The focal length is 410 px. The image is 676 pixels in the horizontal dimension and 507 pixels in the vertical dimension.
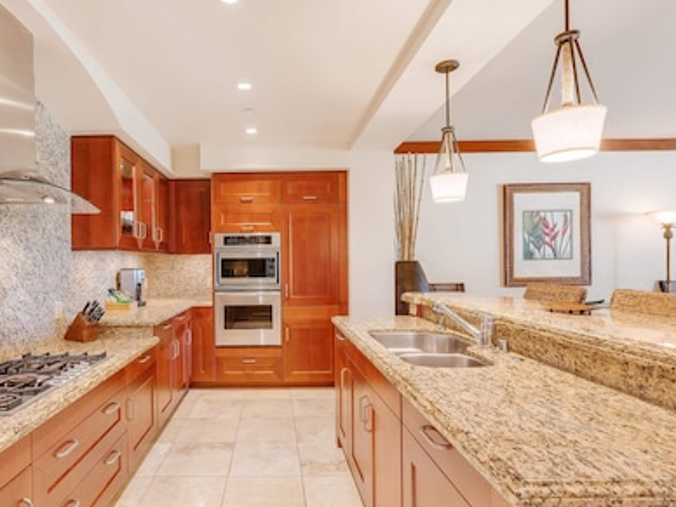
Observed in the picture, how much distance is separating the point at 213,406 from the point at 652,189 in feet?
17.3

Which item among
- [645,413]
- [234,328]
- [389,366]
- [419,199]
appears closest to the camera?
[645,413]

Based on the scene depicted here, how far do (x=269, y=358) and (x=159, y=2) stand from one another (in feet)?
10.2

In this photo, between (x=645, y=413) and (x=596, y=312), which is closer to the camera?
(x=645, y=413)

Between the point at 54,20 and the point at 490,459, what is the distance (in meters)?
2.38

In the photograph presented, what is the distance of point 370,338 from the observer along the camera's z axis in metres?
2.11

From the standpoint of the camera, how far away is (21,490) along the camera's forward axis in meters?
1.08

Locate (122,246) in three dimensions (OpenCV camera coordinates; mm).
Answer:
(-1654, -52, 2849)

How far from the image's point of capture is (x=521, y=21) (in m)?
2.05

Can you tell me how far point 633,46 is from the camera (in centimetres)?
287

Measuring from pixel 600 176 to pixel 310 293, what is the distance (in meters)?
3.55

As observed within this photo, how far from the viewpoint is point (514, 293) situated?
5004mm

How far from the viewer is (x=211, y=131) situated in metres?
3.58

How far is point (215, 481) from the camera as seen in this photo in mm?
2233

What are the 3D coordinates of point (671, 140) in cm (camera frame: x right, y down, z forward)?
(355, -123, 529)

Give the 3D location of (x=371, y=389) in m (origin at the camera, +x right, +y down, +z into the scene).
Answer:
(0.12, 0.62, 1.89)

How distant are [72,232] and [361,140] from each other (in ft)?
8.34

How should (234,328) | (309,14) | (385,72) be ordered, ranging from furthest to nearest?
1. (234,328)
2. (385,72)
3. (309,14)

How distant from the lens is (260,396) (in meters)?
3.79

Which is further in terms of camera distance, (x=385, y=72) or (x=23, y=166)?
(x=385, y=72)

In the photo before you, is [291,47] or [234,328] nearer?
[291,47]

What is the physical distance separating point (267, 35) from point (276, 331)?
2674mm

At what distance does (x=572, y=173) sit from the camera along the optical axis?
16.8ft
